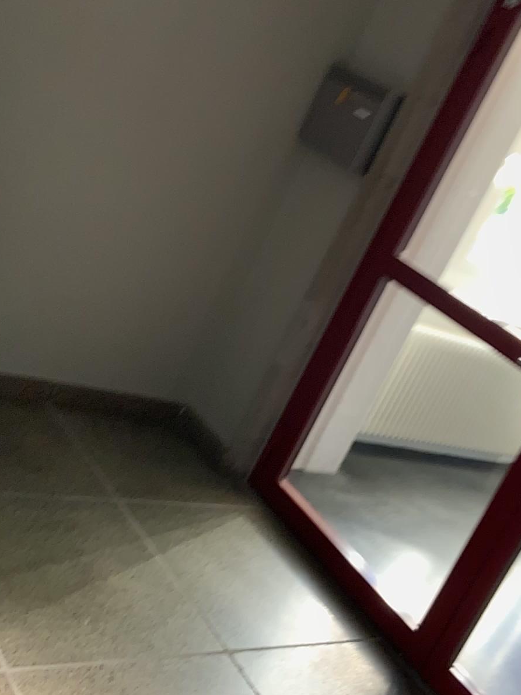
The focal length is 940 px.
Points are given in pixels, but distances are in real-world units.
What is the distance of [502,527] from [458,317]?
2.19ft

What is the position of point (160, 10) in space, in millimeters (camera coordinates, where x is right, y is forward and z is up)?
(-334, 3153, 1129)

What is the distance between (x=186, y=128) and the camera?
3.43m

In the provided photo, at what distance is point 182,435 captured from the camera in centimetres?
391

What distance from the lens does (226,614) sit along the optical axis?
283cm

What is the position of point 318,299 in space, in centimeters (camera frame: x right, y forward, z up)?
(22, 356, 18)

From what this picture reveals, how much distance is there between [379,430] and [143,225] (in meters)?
1.73

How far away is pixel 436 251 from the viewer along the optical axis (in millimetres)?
4059

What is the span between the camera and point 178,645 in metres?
2.58

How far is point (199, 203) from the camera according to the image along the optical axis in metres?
3.63

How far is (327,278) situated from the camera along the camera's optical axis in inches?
139

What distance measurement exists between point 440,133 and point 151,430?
5.33 ft

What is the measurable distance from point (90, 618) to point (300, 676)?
2.10 feet

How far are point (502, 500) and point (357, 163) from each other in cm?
139

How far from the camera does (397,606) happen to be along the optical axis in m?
3.81

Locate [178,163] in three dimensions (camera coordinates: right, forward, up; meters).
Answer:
(-0.30, 3.48, 0.68)

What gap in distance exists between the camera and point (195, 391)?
4.02m
